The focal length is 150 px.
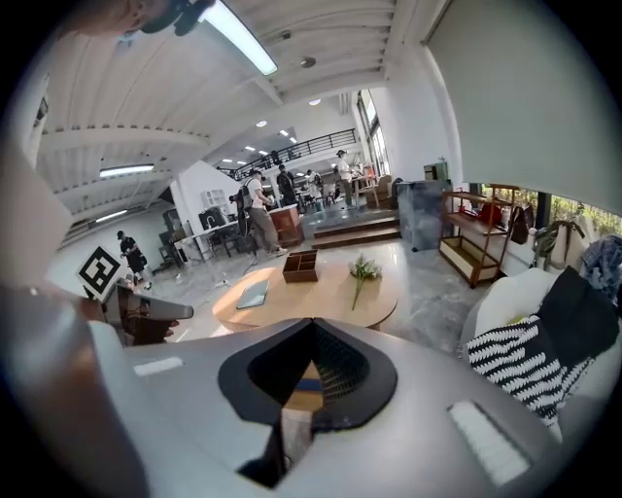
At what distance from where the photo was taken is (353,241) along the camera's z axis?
220.4 cm

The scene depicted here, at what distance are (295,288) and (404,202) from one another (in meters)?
1.646

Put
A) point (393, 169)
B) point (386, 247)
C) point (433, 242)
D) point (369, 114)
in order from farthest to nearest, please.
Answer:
point (369, 114), point (393, 169), point (386, 247), point (433, 242)

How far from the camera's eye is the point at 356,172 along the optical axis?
3.469 metres

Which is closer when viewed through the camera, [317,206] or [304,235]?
[304,235]

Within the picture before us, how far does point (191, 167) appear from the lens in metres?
3.425

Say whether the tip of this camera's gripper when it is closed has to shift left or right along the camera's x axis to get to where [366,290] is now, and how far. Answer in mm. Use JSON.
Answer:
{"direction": "right", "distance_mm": 233}

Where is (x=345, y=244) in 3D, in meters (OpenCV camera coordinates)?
(0.503, -0.012, 2.237)

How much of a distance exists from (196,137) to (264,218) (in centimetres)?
247.6

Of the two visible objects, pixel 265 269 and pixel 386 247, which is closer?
pixel 265 269

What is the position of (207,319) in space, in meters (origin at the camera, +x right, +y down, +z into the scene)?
(-1.118, 0.785, 1.253)

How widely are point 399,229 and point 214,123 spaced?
3950 mm

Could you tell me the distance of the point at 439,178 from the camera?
4.147 ft

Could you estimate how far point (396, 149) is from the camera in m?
2.414

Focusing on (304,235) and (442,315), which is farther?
(304,235)

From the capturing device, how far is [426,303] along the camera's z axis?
860 millimetres

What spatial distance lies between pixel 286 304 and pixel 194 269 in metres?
3.652

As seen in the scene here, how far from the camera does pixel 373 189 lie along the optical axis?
10.569 feet

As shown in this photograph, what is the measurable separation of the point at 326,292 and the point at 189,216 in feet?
15.751

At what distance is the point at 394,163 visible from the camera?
278.0 centimetres

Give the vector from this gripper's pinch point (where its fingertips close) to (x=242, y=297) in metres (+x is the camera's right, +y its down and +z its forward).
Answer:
(-0.381, 0.231, 0.627)

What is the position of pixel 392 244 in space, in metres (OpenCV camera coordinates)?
(1.088, -0.011, 1.872)

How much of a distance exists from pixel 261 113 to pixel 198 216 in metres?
3.302

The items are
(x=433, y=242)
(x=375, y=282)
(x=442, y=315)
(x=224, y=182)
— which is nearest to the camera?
(x=375, y=282)

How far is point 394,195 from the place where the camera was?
8.559ft

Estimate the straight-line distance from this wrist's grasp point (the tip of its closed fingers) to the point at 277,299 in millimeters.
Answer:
627

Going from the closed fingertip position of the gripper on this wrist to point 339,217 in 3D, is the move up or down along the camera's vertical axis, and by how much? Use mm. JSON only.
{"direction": "up", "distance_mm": 659}
